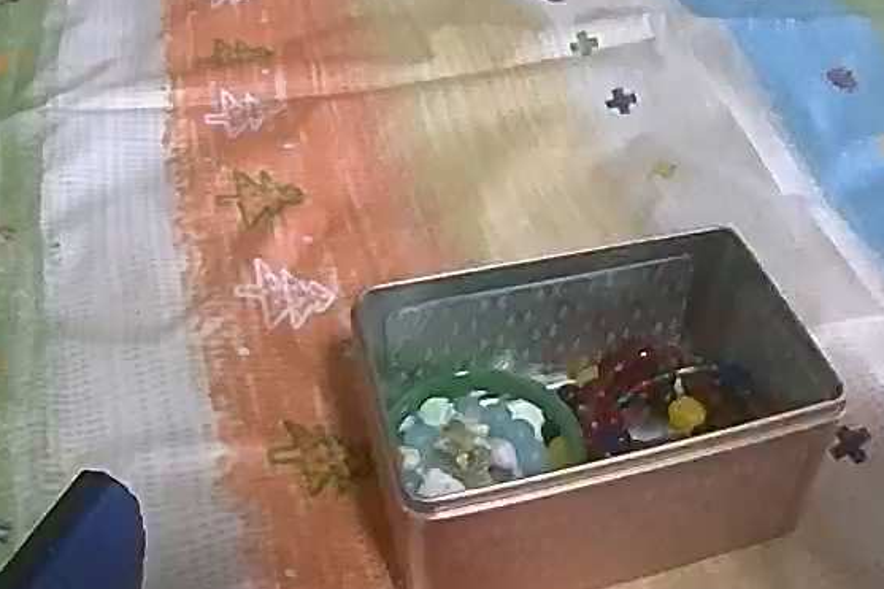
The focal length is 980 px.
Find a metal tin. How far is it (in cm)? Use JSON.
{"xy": [626, 516], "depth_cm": 28.1}
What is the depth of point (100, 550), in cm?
9.8
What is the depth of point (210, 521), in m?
0.302
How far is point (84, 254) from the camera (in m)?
0.395
